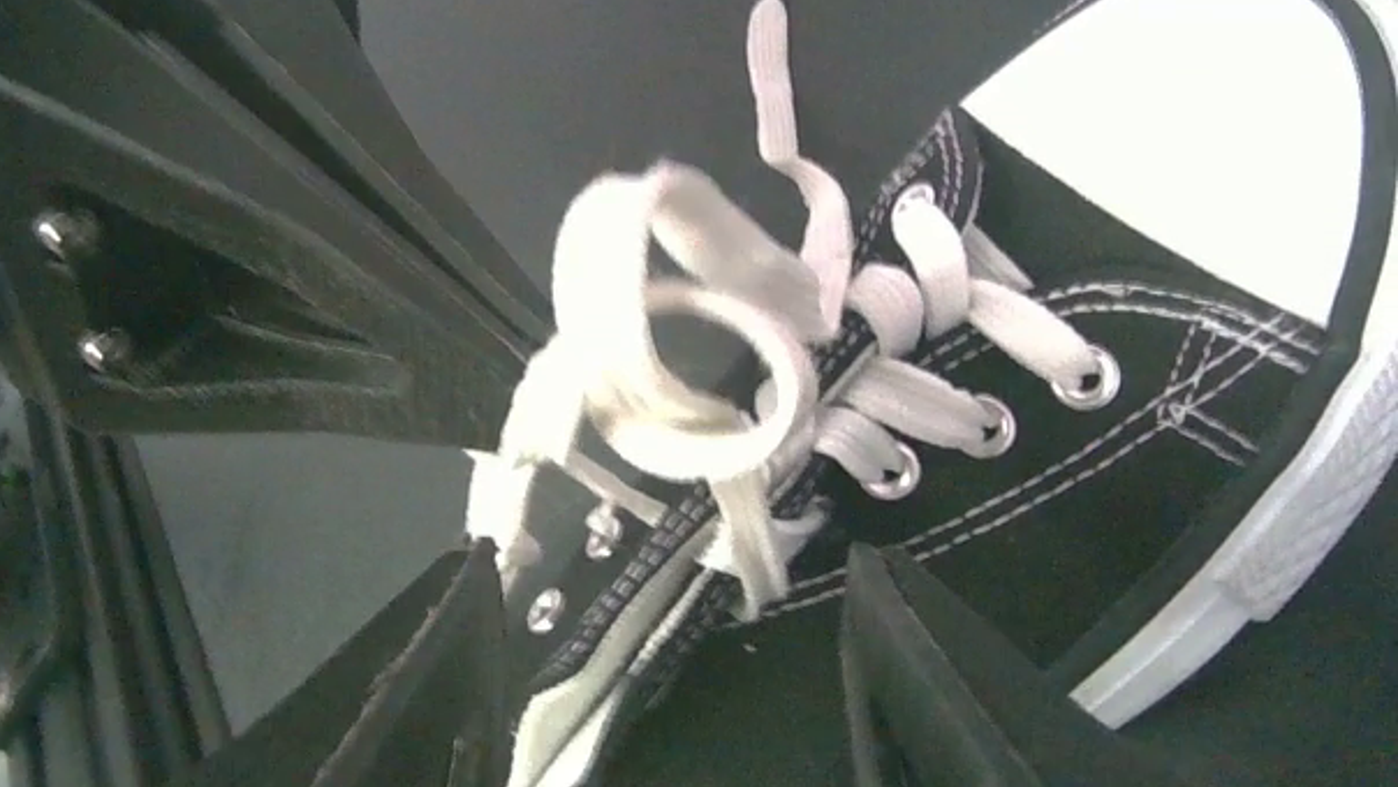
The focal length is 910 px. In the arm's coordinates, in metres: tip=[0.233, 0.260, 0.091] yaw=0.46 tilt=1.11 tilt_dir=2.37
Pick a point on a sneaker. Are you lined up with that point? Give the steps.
Sneaker: at (1098, 376)
Spot straight below the gripper: (949, 690)
Offset right in the image ≈ 0.040 m
Offset up in the image ≈ 0.037 m
Image right, in the arm's axes = (cos(yaw), sin(yaw)) = (cos(0.46), sin(0.46)) = (0.896, 0.444)
Image up, in the arm's axes = (-sin(yaw), cos(yaw)) = (-0.444, 0.896)
Move = offset right × image right + offset up × image up = 0.040 × (0.896, 0.444) + 0.037 × (-0.444, 0.896) = (0.019, 0.051) m
New position = tip + move = (0.233, 0.260) + (0.019, 0.051) = (0.252, 0.311) m
Distance to move = √(0.019² + 0.051²) = 0.054 m
Lined up (within 0.02 m)? 0.054 ≥ 0.02, so no
